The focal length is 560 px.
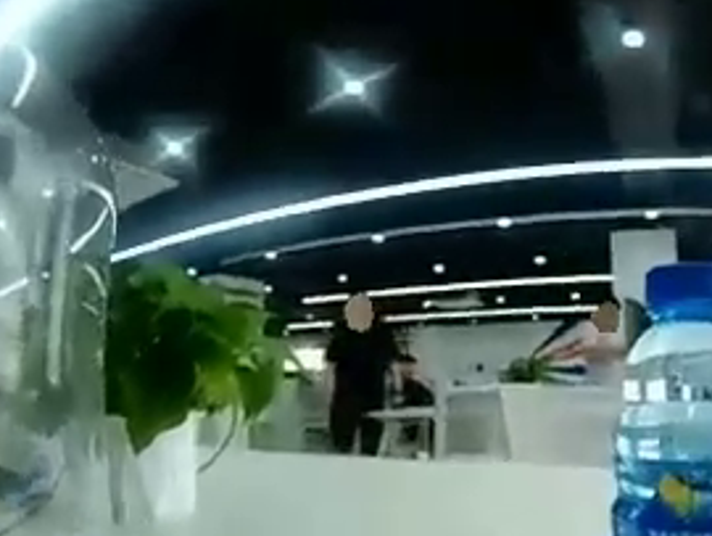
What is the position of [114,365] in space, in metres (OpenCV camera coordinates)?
(-0.266, 0.091, 0.563)

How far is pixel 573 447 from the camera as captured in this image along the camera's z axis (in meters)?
1.366

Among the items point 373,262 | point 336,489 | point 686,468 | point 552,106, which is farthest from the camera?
point 373,262

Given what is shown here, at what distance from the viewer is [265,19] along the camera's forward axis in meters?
2.917

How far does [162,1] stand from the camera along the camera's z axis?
2.678 metres

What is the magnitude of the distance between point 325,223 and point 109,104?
2491 mm

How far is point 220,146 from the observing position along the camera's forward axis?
407.4cm

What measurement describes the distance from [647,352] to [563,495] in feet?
1.952

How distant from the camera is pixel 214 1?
2.734 metres

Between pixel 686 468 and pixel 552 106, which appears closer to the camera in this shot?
pixel 686 468

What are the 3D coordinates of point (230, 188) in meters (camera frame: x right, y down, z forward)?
(-1.072, -0.696, 4.660)

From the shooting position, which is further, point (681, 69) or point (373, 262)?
point (373, 262)

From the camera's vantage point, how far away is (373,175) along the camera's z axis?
4542mm

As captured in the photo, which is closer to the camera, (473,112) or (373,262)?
(473,112)

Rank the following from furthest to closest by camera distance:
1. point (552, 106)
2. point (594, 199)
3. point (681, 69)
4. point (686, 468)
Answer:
point (594, 199) > point (552, 106) > point (681, 69) > point (686, 468)

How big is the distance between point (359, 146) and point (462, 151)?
0.787 m

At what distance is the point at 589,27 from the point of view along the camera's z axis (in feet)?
9.372

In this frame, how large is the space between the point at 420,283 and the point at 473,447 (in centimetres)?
345.0

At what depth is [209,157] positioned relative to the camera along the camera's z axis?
13.744 feet

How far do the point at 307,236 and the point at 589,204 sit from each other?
2.710 meters

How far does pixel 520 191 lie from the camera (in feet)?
15.823

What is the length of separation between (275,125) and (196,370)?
351.1 centimetres

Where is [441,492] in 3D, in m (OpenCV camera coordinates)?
(0.124, 0.337, 0.784)
